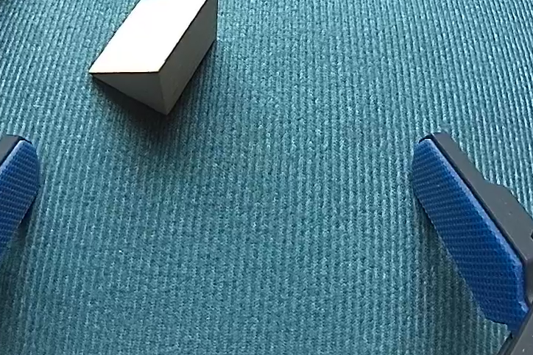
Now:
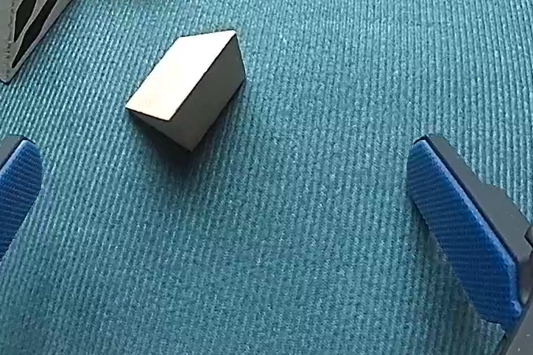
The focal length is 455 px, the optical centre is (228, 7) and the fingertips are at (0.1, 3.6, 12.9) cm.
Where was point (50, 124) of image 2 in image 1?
[3, 97]
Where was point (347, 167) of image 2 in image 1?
[331, 122]
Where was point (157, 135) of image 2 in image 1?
[126, 100]
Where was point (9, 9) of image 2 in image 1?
out of view
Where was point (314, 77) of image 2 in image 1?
[286, 35]
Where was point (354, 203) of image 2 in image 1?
[343, 156]
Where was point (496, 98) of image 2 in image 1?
[463, 52]
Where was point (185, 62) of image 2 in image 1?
[159, 19]
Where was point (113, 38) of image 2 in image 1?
[68, 3]
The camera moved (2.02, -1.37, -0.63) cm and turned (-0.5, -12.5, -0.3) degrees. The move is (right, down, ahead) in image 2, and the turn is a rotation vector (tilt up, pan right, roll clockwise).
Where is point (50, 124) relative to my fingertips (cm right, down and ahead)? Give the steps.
In image 1: (3, 97)
Lens distortion: too large to triangulate
Depth by eye: about 14.0 cm
Right of the camera: about -5.9 cm
Down from the camera: about 3.9 cm
Offset = (right, down, depth) - fingertips = (-5.9, 3.9, 14.0) - (0.1, 3.6, 12.9) = (-6.0, 0.3, 1.1) cm
Between the fingers? no
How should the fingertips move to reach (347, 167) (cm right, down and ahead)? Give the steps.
In image 1: (331, 122)
Lens distortion: large, but it has little effect on this depth
With the camera's turn undone = (331, 122) rotated by (0.5, 12.5, 0.3) degrees = (442, 127)
Shift in x = 442 - 347 = 95 px
Pixels from centre = 442 - 228 = 214 px
Depth = (focal length * move right - pixels from centre * move ahead) / shift = (455 * 2.02 - 214 * (-0.63)) / 95 = (919.1 - (-134.82)) / 95 = 1053.92 / 95 = 11.1 cm
Right of the camera: about 3.1 cm
Down from the camera: about 4.2 cm
Offset = (right, down, depth) - fingertips = (3.1, 4.2, 11.1) - (0.1, 3.6, 12.9) = (3.0, 0.6, -1.8) cm
Between the fingers? maybe
